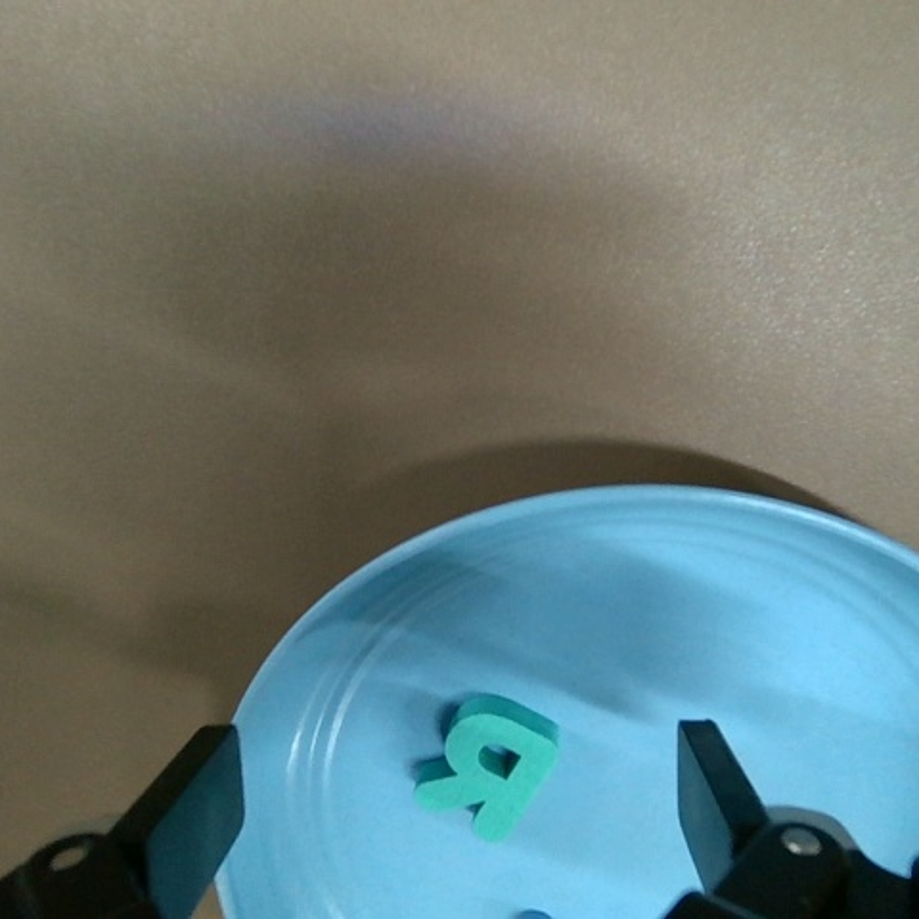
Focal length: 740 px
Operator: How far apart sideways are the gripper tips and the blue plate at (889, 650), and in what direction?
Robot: It comes to 3.7 in to the right.
